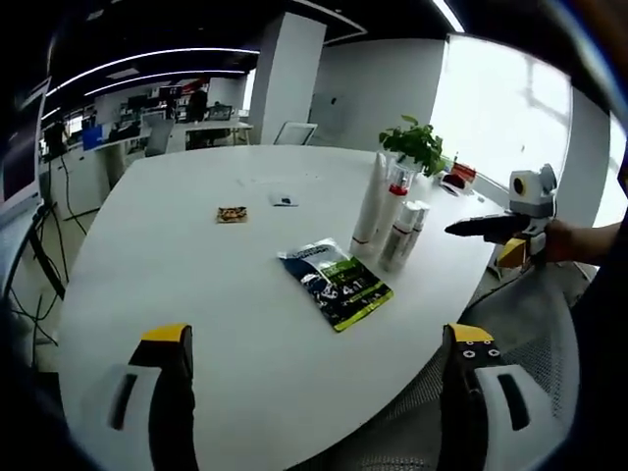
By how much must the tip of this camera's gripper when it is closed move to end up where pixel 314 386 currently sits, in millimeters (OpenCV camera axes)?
(-2, 104, 46)

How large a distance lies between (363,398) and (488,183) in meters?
2.474

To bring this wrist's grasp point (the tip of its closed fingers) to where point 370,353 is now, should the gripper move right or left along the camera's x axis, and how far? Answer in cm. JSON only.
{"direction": "right", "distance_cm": 6.3}

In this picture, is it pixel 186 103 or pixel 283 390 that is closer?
pixel 283 390

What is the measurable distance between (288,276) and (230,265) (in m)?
0.092

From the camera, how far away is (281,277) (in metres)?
0.294

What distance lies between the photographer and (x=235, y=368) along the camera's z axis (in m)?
0.168

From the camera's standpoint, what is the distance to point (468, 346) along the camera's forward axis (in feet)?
0.224

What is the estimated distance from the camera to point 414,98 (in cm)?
207.1

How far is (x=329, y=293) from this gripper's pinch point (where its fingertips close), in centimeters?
15.9

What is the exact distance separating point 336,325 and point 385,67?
3331 mm

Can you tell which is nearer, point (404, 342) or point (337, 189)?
point (404, 342)

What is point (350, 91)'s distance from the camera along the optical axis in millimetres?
2723

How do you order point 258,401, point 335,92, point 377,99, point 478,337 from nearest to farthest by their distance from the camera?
point 478,337
point 258,401
point 377,99
point 335,92

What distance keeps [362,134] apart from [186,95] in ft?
12.631

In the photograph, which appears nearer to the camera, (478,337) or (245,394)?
(478,337)

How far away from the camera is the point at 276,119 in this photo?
258.9cm

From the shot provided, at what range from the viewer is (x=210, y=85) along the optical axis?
406.5 centimetres

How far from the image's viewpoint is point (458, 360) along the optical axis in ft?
0.203

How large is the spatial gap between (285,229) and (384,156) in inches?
9.04

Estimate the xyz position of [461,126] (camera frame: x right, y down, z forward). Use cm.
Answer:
(167.6, -127.4, 175.7)

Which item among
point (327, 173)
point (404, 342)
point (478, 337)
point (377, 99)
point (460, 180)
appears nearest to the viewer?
point (478, 337)

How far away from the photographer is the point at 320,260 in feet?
1.098

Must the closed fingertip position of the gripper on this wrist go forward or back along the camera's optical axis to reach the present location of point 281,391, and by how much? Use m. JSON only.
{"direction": "forward", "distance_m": 0.035}

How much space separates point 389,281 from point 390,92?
2.975 meters

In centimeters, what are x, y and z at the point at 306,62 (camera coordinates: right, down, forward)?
(-18.0, -251.2, 224.9)

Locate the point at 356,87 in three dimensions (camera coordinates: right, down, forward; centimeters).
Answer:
(59.2, -230.3, 262.6)
